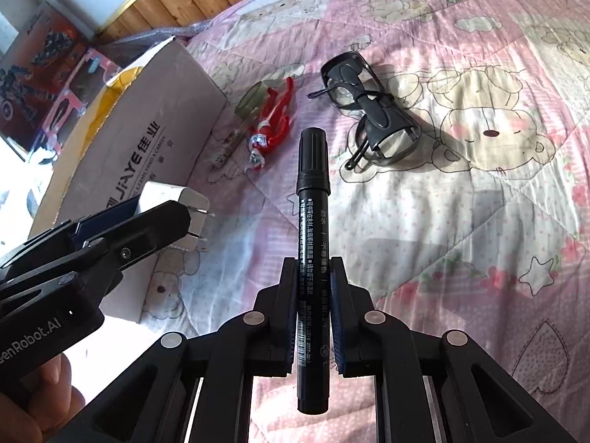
<question>How far should the jaws open to grab the black marker located at x=312, y=238, in cm? Answer in a sentence.</question>
<answer>I'd estimate 1.3 cm.</answer>
